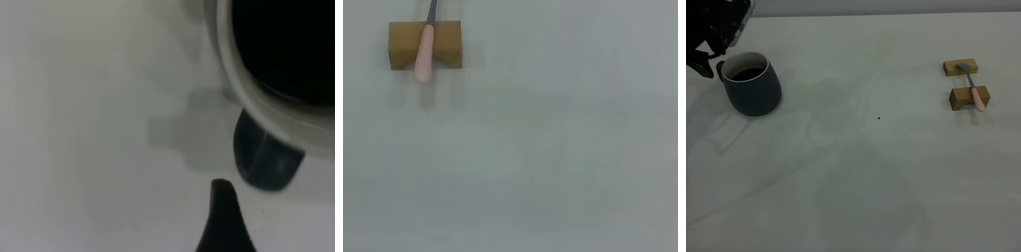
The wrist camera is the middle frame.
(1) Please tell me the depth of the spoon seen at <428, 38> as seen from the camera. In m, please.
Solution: 0.527 metres or so.
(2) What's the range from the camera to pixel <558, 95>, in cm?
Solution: 54.8 centimetres from the camera.
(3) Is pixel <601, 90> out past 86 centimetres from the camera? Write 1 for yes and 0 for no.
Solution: 0
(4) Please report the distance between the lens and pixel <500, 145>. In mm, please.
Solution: Maybe 522 millimetres.
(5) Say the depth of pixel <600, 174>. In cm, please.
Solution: Pixel <600, 174> sits about 51.6 centimetres away.
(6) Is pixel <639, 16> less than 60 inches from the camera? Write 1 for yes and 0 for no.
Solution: 1
